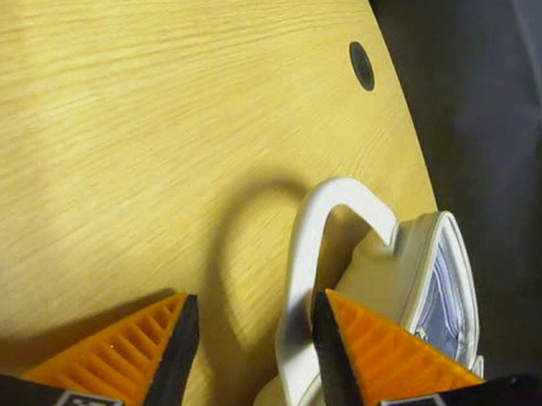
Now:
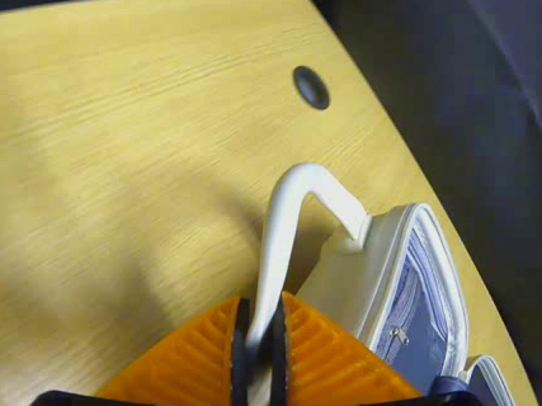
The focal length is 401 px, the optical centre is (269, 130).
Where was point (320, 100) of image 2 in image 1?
[367, 81]
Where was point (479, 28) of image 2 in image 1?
[517, 44]
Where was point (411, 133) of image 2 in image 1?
[424, 132]
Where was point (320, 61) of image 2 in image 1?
[367, 41]
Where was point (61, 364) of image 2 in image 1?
hidden
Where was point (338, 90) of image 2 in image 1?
[379, 75]
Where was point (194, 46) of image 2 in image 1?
[277, 2]
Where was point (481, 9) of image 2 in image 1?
[524, 27]
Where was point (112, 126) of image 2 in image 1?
[205, 77]
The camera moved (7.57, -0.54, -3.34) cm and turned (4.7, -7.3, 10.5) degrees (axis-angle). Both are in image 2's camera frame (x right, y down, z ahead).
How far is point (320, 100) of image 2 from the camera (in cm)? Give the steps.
Match in image 1: (367, 81)
Lens distortion: too large to triangulate
Estimated depth ≈ 36.8 cm
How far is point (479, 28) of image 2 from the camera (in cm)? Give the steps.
Match in image 1: (517, 44)
Lens distortion: too large to triangulate
Estimated depth ≈ 40.1 cm
